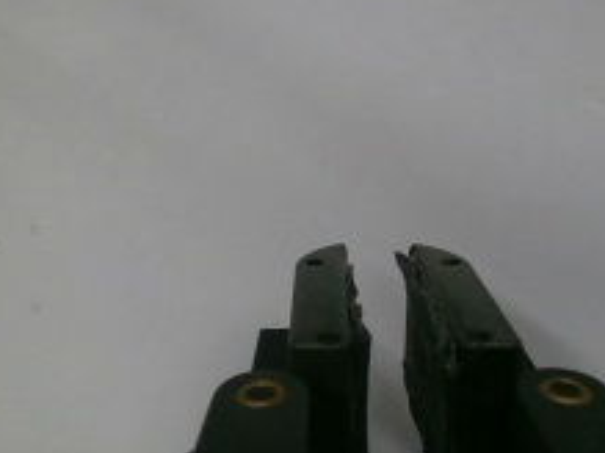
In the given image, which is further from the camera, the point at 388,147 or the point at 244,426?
the point at 388,147

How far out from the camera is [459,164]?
0.144 meters

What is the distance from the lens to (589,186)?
0.138 meters

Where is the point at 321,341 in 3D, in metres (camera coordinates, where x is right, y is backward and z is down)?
(0.003, -0.077, 0.015)

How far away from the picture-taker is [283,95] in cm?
15.8

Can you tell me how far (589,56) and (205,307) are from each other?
0.117m

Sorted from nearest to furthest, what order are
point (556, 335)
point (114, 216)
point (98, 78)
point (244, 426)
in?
1. point (244, 426)
2. point (556, 335)
3. point (114, 216)
4. point (98, 78)

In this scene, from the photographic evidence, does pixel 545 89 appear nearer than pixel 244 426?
No

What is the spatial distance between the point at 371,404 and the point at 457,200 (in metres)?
0.052

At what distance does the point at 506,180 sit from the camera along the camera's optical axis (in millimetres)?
141

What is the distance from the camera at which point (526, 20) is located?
163mm

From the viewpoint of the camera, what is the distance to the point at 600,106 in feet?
0.487

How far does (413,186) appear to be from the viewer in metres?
0.142

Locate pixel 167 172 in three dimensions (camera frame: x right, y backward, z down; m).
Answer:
(-0.033, -0.150, -0.013)

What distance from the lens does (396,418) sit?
0.389ft

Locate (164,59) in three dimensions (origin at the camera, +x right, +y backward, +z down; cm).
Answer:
(-3.7, -16.7, -4.5)

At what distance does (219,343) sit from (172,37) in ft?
0.296

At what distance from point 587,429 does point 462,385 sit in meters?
0.015

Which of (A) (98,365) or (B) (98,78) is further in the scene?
(B) (98,78)

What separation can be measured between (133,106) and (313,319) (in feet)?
0.336

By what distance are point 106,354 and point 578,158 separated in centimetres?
11.8

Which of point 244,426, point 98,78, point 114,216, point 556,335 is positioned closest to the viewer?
point 244,426

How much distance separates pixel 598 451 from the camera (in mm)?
56
